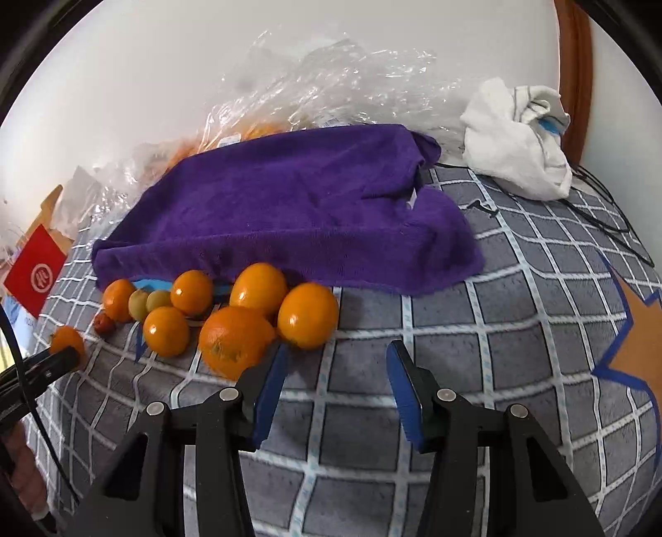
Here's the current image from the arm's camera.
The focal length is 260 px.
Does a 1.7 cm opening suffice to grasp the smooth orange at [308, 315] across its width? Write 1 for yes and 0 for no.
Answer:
0
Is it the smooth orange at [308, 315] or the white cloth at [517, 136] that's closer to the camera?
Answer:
The smooth orange
